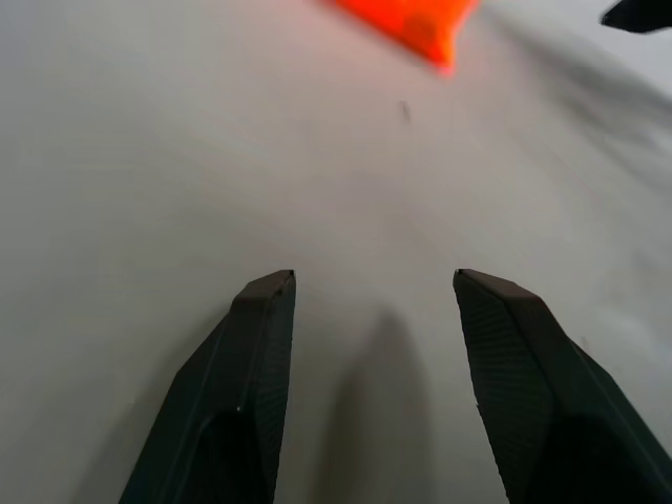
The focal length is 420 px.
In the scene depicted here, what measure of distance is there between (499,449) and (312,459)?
37 millimetres

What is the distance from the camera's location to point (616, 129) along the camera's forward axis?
0.224m

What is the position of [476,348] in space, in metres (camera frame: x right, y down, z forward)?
(0.029, 0.020, 0.086)

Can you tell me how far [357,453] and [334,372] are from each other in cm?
1.8

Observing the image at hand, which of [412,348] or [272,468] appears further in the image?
[412,348]

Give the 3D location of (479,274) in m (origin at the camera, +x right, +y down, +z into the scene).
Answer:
(0.033, 0.005, 0.096)

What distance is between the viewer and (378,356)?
10.3 cm

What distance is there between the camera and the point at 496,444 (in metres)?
0.076

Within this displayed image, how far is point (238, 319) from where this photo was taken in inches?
2.83

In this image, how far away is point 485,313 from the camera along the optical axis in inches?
3.22

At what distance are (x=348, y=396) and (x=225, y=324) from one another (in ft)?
0.127

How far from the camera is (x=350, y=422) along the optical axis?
0.092 meters

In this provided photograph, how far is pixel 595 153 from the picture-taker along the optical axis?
0.212 m

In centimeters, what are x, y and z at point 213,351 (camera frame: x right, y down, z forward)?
(-2.0, 1.6, 6.7)

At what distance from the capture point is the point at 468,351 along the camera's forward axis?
91mm

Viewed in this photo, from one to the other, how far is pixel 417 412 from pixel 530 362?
41 mm

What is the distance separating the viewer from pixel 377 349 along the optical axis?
0.104 m

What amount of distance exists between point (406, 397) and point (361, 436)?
15 mm
